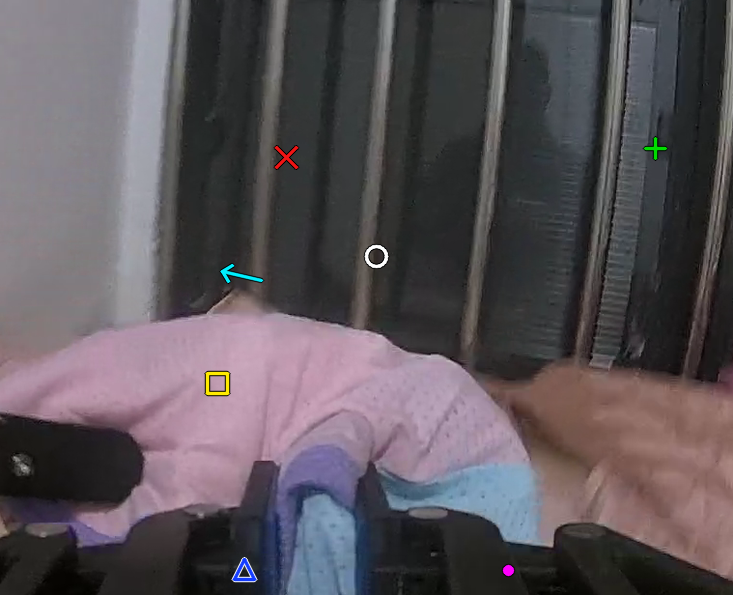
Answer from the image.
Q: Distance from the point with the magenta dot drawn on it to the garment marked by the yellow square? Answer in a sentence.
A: They're about 9.4 centimeters apart.
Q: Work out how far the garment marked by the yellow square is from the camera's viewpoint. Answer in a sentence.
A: It's roughly 16.0 centimeters from the lens.
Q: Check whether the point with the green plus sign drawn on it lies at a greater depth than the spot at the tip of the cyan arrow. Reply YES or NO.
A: NO.
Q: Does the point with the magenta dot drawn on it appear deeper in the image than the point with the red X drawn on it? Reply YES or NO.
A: NO.
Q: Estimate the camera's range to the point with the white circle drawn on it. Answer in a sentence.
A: The depth is 82.4 centimeters.
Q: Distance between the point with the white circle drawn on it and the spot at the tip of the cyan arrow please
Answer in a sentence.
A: I'd say 23.9 centimeters.
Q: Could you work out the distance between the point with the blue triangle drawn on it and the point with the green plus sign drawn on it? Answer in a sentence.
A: It's about 82.3 centimeters.
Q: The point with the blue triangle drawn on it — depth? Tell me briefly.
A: Depth: 9.0 centimeters.
